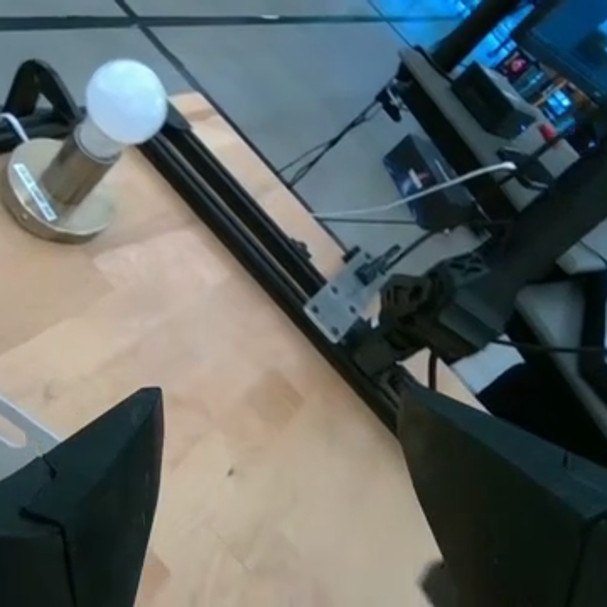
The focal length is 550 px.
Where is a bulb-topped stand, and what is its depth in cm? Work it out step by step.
Pixel: (58, 196)
Edges: (35, 234), (130, 60)
Size in the image = √((130 - 35)² + (234 - 60)²) = 198 px
True size ≈ 15.8 cm
Distance = focal length · true size / size in the image = 550 · 15.8 / 198 = 43.9 cm
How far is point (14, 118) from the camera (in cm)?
47.5
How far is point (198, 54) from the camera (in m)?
2.71
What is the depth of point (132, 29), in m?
2.50
